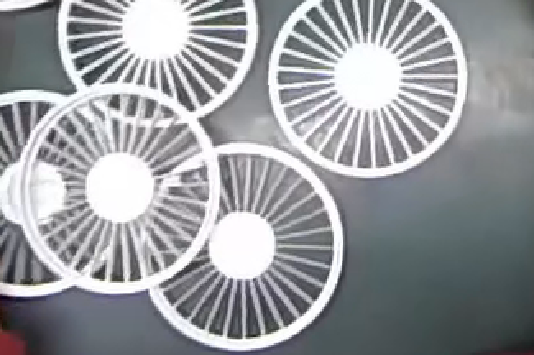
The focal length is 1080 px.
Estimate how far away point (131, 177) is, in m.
0.47
